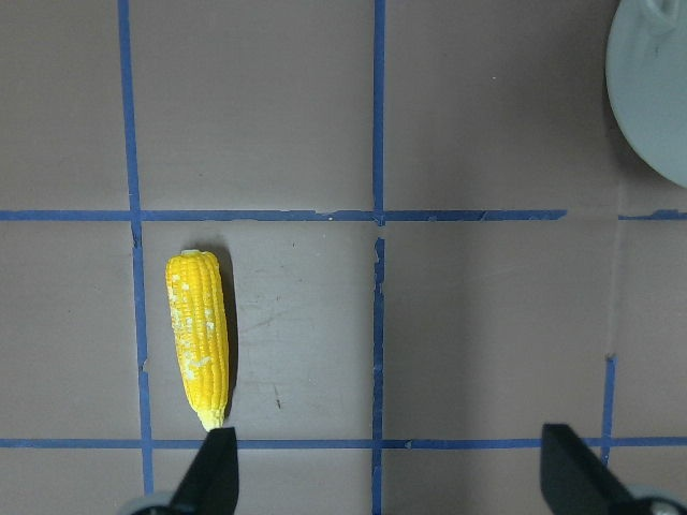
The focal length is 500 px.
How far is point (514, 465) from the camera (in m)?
0.525
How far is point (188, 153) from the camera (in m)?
0.479
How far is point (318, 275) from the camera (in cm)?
49.6
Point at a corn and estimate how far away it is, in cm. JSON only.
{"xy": [194, 284], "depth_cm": 45.4}
